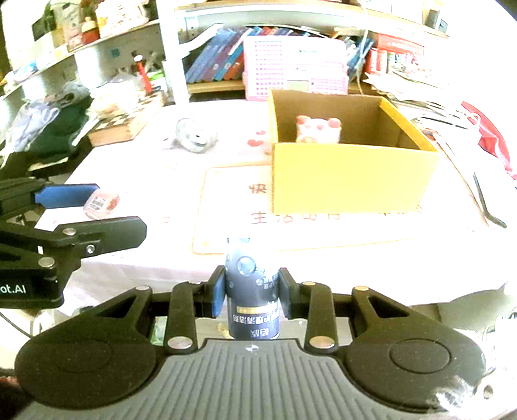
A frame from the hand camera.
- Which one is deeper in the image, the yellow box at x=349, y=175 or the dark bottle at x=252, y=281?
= yellow box
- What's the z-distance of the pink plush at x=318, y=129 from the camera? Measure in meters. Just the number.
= 0.39
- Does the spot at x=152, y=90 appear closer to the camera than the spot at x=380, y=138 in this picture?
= No.
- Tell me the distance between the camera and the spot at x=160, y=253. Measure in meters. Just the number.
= 0.31
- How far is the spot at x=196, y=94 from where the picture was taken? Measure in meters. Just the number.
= 0.76
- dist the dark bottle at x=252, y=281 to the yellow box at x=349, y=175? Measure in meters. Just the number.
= 0.22
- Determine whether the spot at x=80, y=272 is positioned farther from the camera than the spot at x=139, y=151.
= No.
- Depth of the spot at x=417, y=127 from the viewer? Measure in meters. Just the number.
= 0.52
